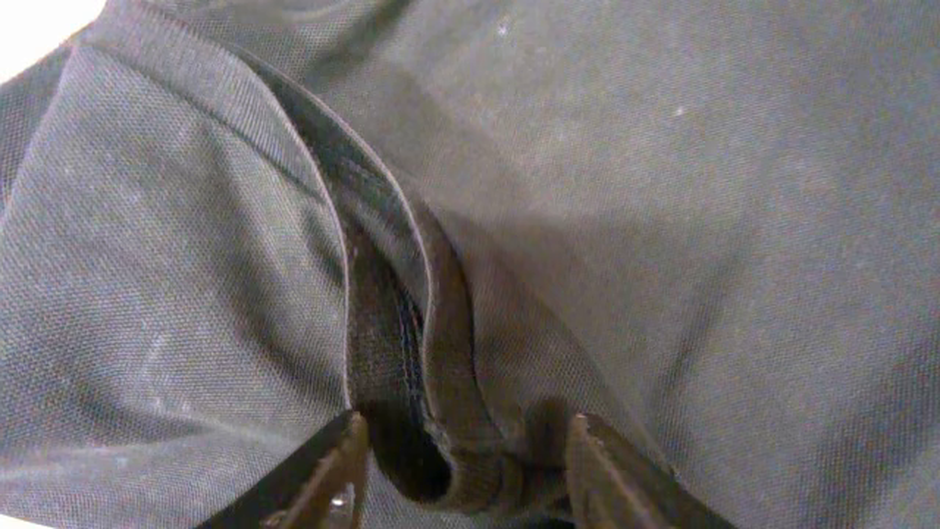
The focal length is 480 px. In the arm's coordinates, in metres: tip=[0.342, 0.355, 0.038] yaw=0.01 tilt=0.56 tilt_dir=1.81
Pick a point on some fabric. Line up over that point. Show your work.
Fabric: at (661, 156)
Spot straight below the gripper: (472, 425)
Error right in the image ~ 0.051 m
Error up in the image ~ 0.071 m
Image right, in the arm's axes = (cos(yaw), sin(yaw)) = (cos(0.01), sin(0.01)) = (1.000, 0.010)
Image up, in the arm's axes = (-sin(yaw), cos(yaw)) = (-0.010, 1.000)
Move = error right * image right + error up * image up = 0.051 * (1.000, 0.010) + 0.071 * (-0.010, 1.000) = (0.050, 0.072) m
Goal = tip + move = (0.342, 0.355) + (0.050, 0.072) = (0.392, 0.427) m
Distance to move = sqrt(0.050**2 + 0.072**2) = 0.088 m
Lined up already (within 0.02 m)? 0.088 >= 0.02, so no
